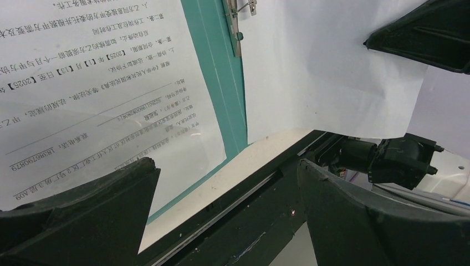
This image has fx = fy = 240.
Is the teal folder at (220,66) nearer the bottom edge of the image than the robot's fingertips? No.
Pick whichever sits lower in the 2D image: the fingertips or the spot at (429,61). In the 2D image, the fingertips appear lower than the spot at (429,61).
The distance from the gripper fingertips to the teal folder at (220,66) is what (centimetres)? Around 12.7 centimetres, I'd say.
